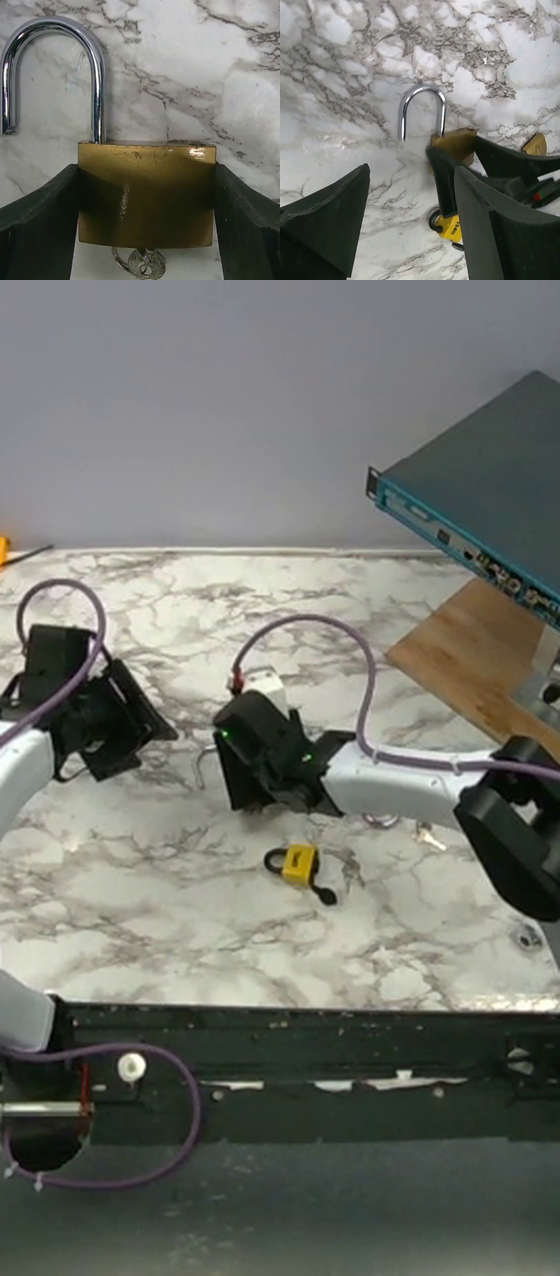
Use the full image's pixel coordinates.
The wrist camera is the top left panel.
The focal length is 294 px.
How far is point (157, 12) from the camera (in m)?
0.144
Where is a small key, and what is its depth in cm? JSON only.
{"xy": [144, 263], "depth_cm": 15.6}
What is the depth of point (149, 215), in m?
0.137
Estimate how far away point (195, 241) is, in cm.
14.1
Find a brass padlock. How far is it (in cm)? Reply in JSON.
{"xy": [144, 195], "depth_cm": 13.7}
